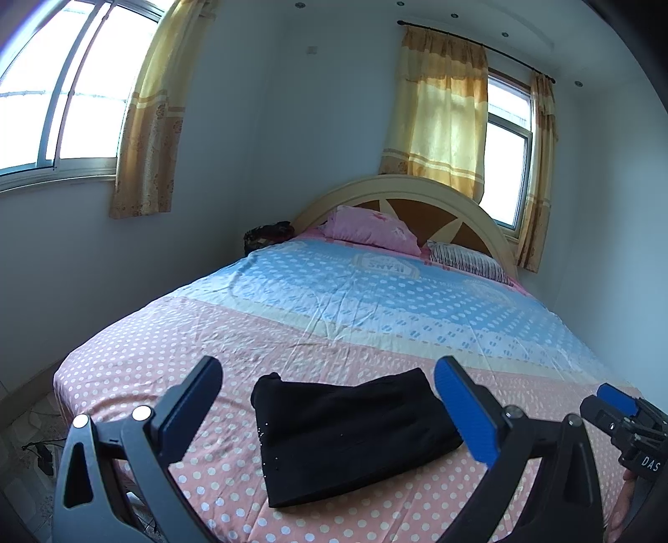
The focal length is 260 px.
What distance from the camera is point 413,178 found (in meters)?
1.74

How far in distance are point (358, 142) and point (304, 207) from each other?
0.71 metres

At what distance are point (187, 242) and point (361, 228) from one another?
1.14 m

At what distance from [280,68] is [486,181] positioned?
2081mm

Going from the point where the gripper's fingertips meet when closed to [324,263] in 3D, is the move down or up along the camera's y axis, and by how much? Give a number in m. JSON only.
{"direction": "up", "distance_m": 0.122}

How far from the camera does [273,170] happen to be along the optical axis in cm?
200.1

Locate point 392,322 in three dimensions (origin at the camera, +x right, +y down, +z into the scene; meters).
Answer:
(0.174, 0.098, 0.648)

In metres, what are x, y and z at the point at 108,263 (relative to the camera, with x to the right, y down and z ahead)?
(-1.058, -0.103, 0.900)

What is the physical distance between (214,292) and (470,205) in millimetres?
1877

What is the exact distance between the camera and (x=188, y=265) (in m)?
1.56

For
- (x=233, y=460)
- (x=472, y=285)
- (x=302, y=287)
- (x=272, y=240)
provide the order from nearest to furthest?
(x=233, y=460)
(x=302, y=287)
(x=472, y=285)
(x=272, y=240)

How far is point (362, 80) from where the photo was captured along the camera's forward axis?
160.5 cm

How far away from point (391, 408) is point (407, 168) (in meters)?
1.87

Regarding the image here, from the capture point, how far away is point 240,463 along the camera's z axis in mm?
234

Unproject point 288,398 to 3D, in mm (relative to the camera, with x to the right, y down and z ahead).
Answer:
(-46, 138, 288)

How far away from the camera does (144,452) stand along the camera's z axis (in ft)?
0.14

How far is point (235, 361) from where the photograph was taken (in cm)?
40.6

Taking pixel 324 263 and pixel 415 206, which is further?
pixel 415 206

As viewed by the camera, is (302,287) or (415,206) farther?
(415,206)

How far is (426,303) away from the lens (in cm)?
83.4

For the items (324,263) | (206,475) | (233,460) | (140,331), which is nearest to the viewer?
(206,475)

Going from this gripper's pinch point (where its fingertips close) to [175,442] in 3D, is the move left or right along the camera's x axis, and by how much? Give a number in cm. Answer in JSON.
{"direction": "left", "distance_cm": 4.8}

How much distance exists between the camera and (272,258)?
101.4cm

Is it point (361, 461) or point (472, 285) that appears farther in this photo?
point (472, 285)

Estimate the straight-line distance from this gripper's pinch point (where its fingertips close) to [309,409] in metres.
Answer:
0.20

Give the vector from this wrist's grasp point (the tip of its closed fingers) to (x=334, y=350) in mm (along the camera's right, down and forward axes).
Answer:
(16, 97, 370)

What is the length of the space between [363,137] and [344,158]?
23.8cm
